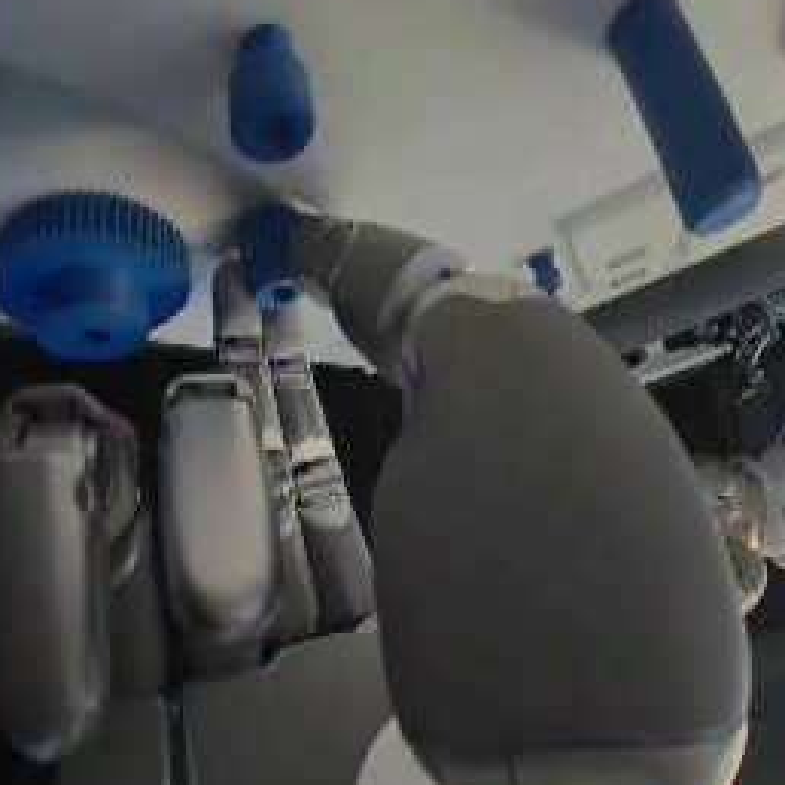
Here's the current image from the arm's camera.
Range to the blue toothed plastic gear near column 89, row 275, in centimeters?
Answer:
about 9 centimeters
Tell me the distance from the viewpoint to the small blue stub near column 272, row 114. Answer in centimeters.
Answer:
about 5 centimeters
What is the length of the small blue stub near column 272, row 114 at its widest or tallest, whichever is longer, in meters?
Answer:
about 0.02 meters
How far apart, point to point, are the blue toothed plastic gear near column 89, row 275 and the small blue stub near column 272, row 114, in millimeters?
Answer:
about 73 millimeters
